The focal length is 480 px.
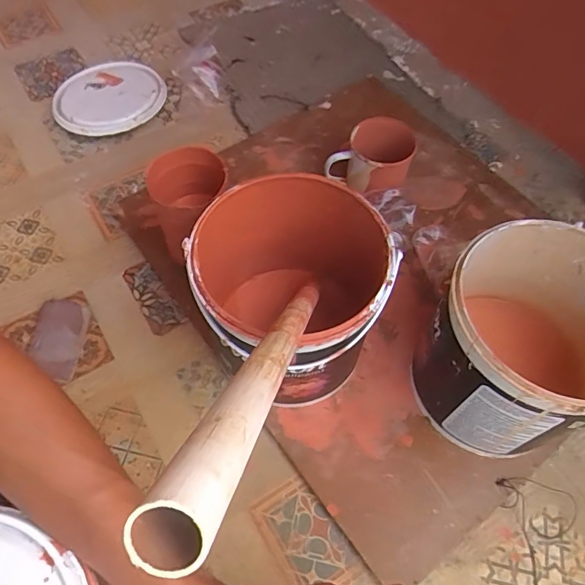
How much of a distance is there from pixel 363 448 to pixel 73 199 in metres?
0.519

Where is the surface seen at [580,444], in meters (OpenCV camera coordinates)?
(0.319, 0.168, 0.529)

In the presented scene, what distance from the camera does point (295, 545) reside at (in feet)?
1.551

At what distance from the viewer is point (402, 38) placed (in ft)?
2.813

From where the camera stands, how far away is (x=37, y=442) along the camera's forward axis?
292 mm

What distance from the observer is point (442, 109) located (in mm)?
812

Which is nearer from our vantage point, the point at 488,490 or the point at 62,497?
the point at 62,497

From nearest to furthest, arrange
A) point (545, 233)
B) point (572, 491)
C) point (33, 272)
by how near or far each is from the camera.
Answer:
point (545, 233) < point (572, 491) < point (33, 272)

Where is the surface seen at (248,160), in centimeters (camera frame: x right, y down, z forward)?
(-6.4, -19.3, 69.8)

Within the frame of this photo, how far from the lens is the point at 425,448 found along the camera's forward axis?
20.12 inches

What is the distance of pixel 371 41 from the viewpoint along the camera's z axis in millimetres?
858

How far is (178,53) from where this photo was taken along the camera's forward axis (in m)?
0.814

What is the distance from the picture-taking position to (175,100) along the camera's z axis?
30.75 inches

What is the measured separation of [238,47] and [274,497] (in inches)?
30.24

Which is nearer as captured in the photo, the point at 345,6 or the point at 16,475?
the point at 16,475

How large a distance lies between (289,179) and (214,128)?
351 mm

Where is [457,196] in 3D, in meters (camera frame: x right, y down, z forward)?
(0.239, -0.138, 0.690)

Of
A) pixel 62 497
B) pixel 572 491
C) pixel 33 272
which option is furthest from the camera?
pixel 33 272

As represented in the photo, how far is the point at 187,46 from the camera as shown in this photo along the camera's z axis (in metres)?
0.827

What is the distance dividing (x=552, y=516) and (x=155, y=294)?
1.657ft

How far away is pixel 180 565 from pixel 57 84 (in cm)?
86.9

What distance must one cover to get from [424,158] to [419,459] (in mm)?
449

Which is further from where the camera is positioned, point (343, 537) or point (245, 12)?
point (245, 12)
